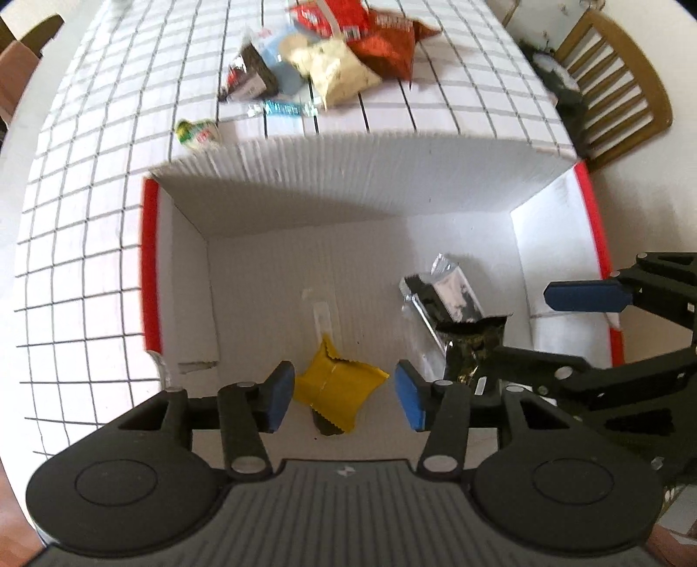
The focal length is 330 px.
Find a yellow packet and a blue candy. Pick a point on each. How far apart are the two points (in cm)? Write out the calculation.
Yellow packet: pixel (337, 387), depth ≈ 20.7 cm
Blue candy: pixel (283, 107), depth ≈ 26.9 cm
Difference across the image ≈ 24.2 cm
Depth difference = 26.9 - 20.7 = 6.2 cm
Straight-line distance = sqrt(difference across the image^2 + depth difference^2) = sqrt(24.2^2 + 6.2^2) = 25.0 cm
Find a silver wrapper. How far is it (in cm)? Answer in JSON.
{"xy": [453, 292], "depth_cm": 23.7}
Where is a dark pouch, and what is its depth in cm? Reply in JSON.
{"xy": [250, 73], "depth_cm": 23.6}
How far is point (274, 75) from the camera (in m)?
0.258
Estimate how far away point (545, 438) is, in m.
0.062
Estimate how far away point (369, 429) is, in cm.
23.7
